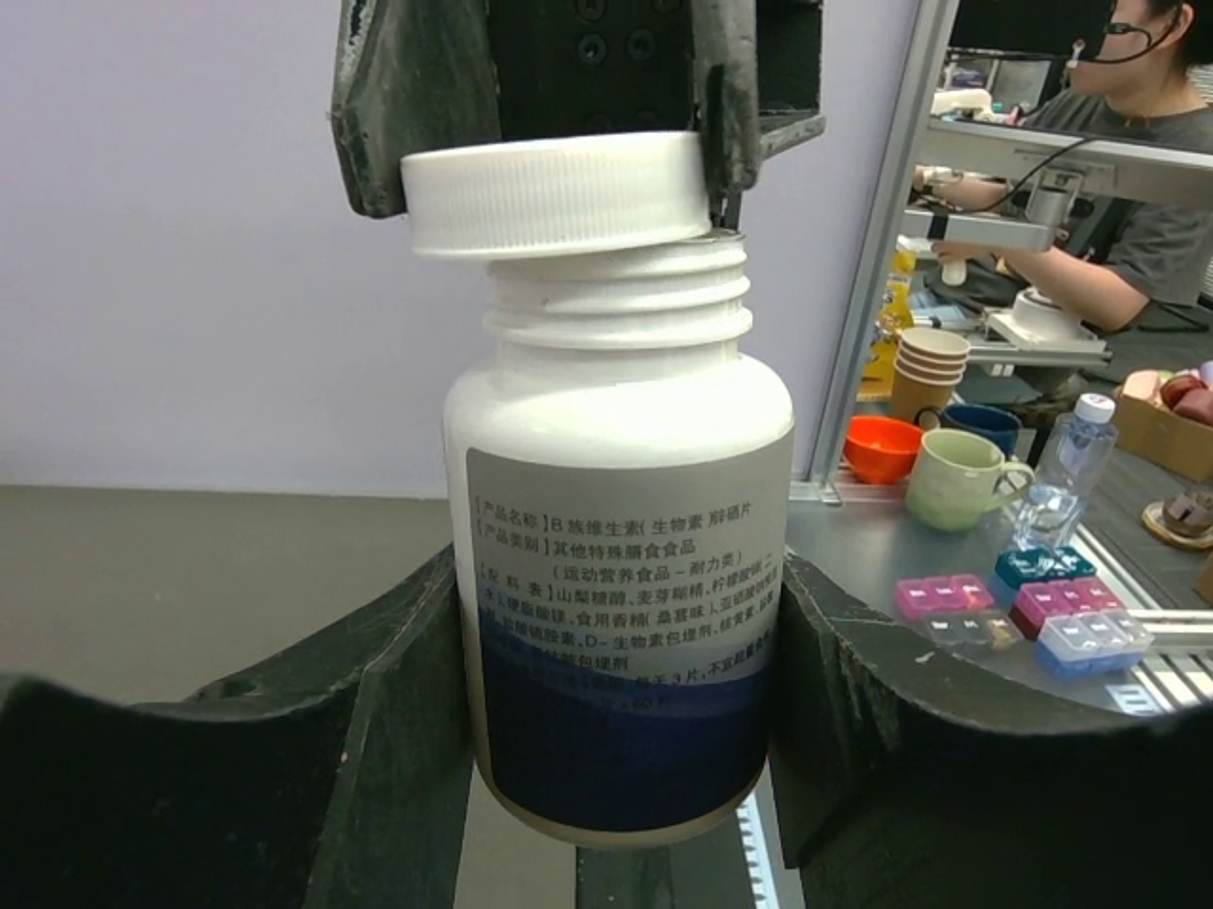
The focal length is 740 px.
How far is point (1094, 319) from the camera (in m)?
1.251
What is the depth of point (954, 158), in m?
0.822
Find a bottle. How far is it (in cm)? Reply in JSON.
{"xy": [1068, 474], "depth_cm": 78.9}
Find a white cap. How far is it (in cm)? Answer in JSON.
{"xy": [626, 190], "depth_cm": 8.2}
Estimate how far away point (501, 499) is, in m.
0.093
